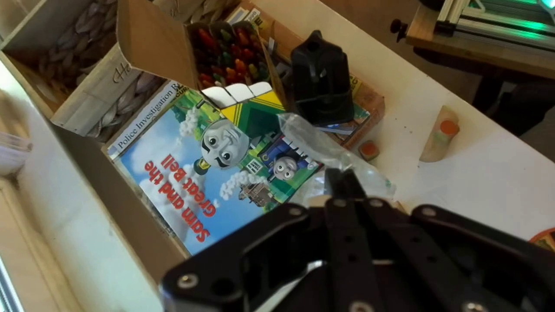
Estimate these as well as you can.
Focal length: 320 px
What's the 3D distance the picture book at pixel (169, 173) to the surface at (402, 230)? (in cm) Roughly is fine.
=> 34 cm
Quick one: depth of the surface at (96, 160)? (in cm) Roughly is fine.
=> 47 cm
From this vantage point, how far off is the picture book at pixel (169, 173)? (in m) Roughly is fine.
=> 0.40 m
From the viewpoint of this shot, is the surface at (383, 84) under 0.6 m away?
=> yes
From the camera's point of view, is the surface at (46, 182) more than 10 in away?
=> yes
